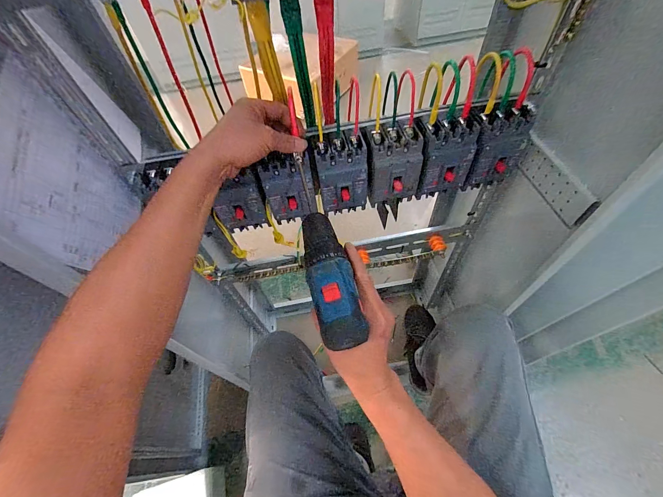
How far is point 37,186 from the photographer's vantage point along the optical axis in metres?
0.32

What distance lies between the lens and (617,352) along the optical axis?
106.3 cm

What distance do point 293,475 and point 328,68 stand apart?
2.009 ft

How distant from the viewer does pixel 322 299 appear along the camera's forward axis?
284 millimetres

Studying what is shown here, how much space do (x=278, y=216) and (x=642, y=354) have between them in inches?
54.79

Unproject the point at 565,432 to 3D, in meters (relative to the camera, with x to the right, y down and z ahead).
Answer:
(0.752, 0.592, 0.934)

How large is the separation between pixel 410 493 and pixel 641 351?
1250mm

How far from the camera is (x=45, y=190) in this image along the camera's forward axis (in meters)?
0.33

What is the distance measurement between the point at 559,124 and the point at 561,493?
108.2cm

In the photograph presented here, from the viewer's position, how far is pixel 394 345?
117.5 cm

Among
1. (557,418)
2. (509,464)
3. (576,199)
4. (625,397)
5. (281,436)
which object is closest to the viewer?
(509,464)

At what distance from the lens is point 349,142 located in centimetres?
42.7

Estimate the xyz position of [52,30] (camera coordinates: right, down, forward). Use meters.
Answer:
(-0.361, -0.281, 0.375)

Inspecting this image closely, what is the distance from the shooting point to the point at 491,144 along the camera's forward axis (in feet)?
1.45

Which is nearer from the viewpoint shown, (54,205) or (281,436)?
(54,205)

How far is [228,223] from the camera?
1.558 feet

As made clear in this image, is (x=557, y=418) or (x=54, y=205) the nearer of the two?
(x=54, y=205)

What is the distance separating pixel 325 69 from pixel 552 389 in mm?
1245

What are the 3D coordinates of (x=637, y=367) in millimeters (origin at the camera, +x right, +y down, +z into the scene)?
(1096, 427, 1039)

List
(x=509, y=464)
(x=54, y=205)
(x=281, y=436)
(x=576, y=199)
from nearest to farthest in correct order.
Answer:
(x=54, y=205) < (x=509, y=464) < (x=576, y=199) < (x=281, y=436)

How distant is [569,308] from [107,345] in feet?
3.18

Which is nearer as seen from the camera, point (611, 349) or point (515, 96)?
point (515, 96)

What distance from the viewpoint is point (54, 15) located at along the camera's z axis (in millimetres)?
372
